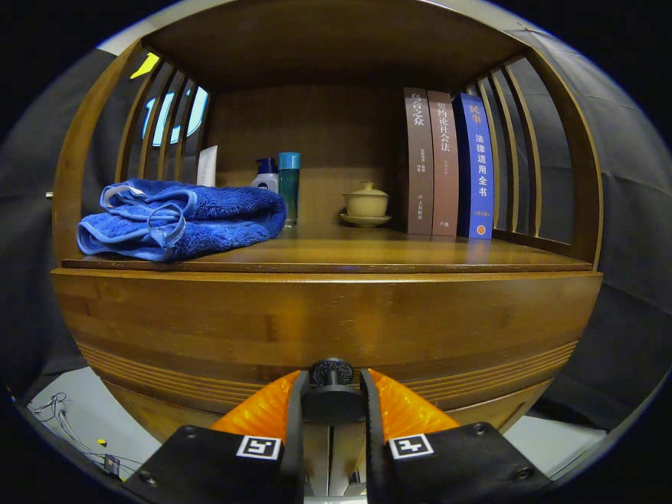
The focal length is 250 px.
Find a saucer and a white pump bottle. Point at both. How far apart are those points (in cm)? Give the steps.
Saucer: at (366, 222), depth: about 38.6 cm
White pump bottle: at (264, 175), depth: about 39.2 cm
Difference across the image: about 19.9 cm
Depth difference = 39.2 - 38.6 = 0.6 cm
Total distance = sqrt(difference across the image^2 + depth difference^2) = sqrt(19.9^2 + 0.6^2) = 19.9 cm
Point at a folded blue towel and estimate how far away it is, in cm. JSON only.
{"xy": [181, 220], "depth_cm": 12.5}
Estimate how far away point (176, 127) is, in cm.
29.3
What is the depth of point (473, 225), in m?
0.308
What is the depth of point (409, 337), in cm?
14.0
